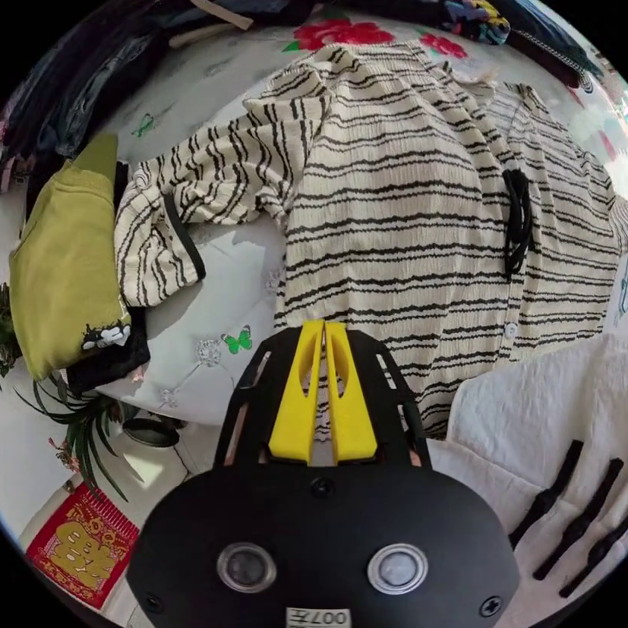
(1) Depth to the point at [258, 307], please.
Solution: About 229 mm
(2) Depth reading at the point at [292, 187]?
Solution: About 200 mm
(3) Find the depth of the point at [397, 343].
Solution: About 209 mm
